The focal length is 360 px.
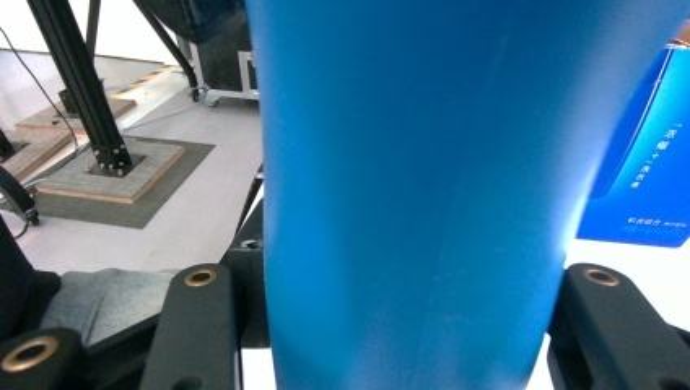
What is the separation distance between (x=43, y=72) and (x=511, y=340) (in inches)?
128.57

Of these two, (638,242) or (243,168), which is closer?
(638,242)

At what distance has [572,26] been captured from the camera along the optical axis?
0.04m

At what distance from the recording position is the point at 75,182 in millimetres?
1421

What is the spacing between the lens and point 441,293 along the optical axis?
5.4 cm

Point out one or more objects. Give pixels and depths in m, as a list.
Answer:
- blue box (650, 163): 0.259 m

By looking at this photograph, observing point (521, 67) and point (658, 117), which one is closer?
point (521, 67)

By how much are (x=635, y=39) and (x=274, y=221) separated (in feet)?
0.18

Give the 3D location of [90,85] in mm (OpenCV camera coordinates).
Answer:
(-918, -395, 1268)

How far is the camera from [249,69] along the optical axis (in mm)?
1841

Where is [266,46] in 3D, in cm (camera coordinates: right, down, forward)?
(-1.1, -2.0, 4.8)

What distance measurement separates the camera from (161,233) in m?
1.25

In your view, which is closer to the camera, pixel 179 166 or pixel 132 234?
pixel 132 234

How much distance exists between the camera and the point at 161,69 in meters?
2.60

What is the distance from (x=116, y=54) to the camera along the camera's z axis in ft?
8.94

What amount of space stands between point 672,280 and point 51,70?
3.29 m

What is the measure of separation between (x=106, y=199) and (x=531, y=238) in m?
1.63

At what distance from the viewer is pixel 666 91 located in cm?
22.7
